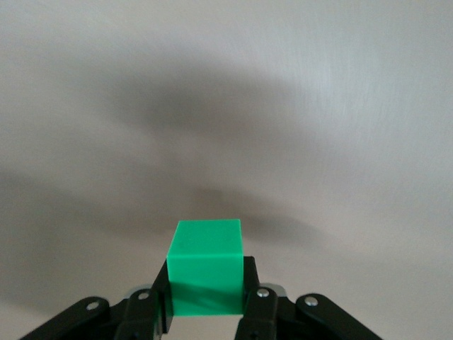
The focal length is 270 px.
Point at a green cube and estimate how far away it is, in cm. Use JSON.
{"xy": [206, 265], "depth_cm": 12.1}
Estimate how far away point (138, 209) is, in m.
0.212
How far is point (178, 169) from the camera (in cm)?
19.9
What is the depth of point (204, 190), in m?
0.201
